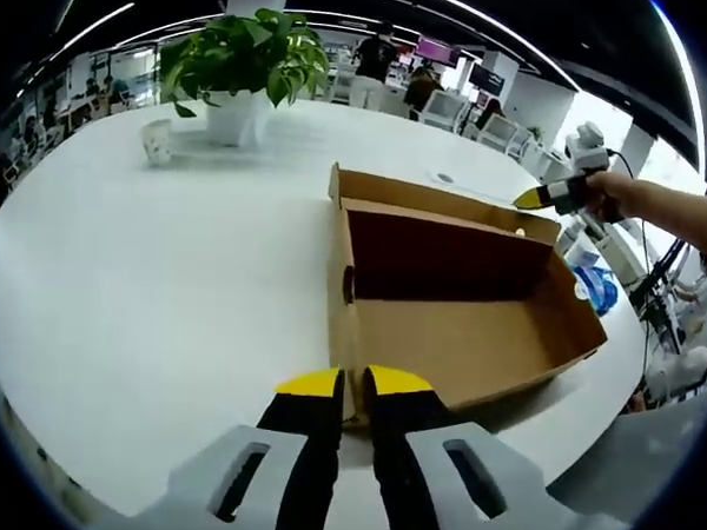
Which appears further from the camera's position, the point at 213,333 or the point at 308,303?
the point at 308,303

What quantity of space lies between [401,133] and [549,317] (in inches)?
27.25

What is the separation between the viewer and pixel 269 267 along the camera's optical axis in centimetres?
25.5

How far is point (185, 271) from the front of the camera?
0.738 ft

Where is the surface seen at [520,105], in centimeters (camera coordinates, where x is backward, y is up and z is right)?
(-435.4, 410.5, 432.4)

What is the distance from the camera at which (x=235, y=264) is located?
24.8 centimetres

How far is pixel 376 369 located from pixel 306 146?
50.5 centimetres

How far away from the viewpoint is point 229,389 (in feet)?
0.538

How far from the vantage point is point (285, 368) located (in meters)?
0.189

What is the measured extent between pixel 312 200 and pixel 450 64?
3.488m

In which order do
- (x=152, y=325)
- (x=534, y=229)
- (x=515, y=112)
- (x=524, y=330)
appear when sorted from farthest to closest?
(x=515, y=112)
(x=534, y=229)
(x=524, y=330)
(x=152, y=325)

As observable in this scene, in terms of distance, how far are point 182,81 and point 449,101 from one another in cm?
265.2

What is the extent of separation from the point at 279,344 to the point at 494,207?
1.284 feet

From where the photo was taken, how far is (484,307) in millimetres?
259

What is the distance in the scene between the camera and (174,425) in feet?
0.416

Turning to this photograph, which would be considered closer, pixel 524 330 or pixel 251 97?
pixel 524 330

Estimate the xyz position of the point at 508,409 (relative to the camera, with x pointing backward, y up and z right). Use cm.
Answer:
(-18.9, -15.2, 16.0)

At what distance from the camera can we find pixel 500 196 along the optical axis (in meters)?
0.558

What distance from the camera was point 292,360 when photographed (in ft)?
0.640

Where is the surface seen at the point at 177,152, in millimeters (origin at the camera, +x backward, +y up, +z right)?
(-395, 238, -381)

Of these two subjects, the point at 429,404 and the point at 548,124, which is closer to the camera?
the point at 429,404

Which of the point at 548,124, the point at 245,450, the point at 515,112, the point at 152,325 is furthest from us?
the point at 515,112

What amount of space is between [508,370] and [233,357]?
26.5cm
